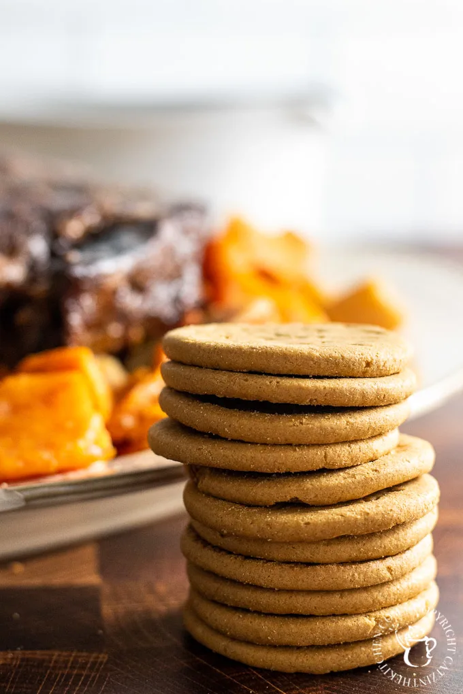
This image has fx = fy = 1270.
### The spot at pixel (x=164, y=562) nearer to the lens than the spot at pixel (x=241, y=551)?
No.

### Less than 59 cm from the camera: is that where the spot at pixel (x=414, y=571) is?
Yes.

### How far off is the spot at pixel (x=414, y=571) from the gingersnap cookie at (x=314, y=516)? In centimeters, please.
2.7 cm.

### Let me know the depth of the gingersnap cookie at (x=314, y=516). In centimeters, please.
23.0 cm.

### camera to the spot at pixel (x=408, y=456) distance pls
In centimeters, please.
24.1 cm.

